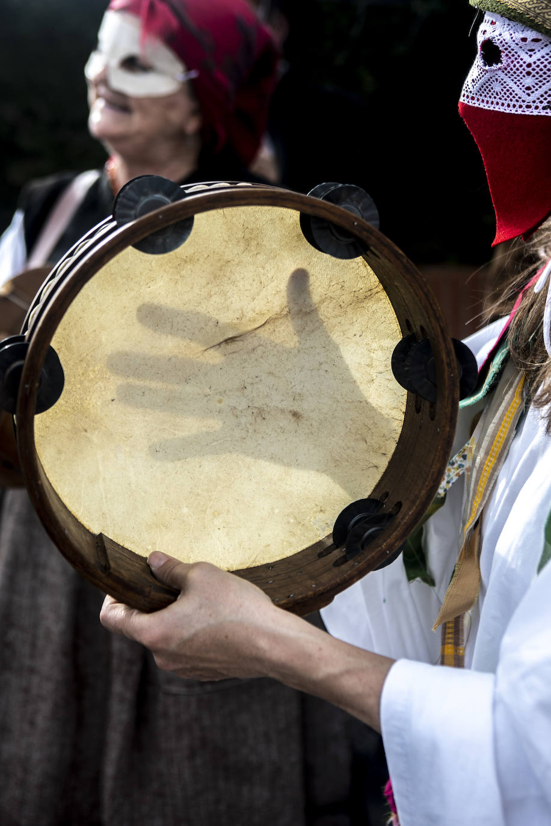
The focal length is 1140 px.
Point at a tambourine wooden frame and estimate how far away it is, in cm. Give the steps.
Pixel: (396, 483)
Endpoints: (15, 419), (455, 410)
Apparent size = √((455 - 15)² + (419 - 410)²) = 440 px
Physical size ≈ 29.6 cm
Distance = focal length · physical size / apparent size = 1140 · 29.6 / 440 = 76.7 cm
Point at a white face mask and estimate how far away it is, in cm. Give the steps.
Pixel: (135, 59)
Endpoints: (97, 36), (180, 88)
Apparent size = √((180 - 97)² + (88 - 36)²) = 98 px
Physical size ≈ 11.1 cm
Distance = focal length · physical size / apparent size = 1140 · 11.1 / 98 = 129.1 cm
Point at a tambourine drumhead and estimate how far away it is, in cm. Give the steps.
Pixel: (219, 392)
Endpoints: (47, 518), (374, 276)
Apparent size = √((374 - 47)² + (518 - 276)²) = 407 px
Physical size ≈ 28.9 cm
Distance = focal length · physical size / apparent size = 1140 · 28.9 / 407 = 80.9 cm
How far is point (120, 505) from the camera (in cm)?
80.9
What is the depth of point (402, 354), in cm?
81.0
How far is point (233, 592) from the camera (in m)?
0.74
